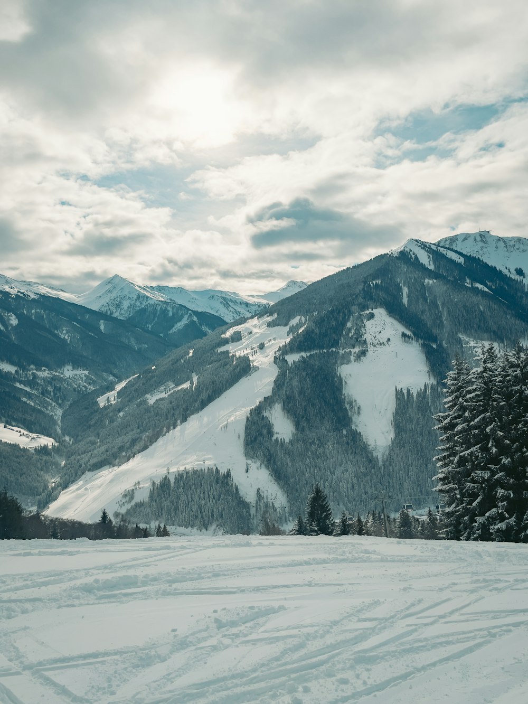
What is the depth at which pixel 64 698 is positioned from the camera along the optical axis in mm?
7965

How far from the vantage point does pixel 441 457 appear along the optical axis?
29.5 meters

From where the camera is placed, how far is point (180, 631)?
10578mm

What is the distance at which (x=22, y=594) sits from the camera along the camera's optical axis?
1330 centimetres

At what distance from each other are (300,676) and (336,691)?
0.75 meters

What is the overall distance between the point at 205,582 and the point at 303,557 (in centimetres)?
451

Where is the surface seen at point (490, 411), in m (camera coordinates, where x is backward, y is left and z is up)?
(-26.72, -12.76, -3.36)

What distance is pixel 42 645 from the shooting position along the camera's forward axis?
10.0m

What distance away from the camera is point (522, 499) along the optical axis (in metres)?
25.5

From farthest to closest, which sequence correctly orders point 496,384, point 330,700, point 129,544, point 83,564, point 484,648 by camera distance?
point 496,384
point 129,544
point 83,564
point 484,648
point 330,700

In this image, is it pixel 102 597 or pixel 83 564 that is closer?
pixel 102 597

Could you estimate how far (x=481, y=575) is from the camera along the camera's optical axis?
14719 millimetres

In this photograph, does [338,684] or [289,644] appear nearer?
[338,684]

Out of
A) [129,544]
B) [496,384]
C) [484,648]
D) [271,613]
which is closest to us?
[484,648]

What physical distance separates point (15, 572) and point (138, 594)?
16.8ft

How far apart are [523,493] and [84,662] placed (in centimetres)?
2368

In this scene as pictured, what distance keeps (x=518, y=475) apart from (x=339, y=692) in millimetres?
21913

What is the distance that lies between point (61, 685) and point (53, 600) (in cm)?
516

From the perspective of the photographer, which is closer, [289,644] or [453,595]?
[289,644]

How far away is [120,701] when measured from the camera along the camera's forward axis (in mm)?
7848

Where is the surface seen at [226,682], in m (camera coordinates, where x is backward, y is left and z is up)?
(-8.45, 0.67, -5.87)

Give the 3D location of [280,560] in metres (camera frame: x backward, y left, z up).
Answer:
(-16.95, -0.57, -7.44)

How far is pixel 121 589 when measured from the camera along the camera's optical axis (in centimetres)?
1377
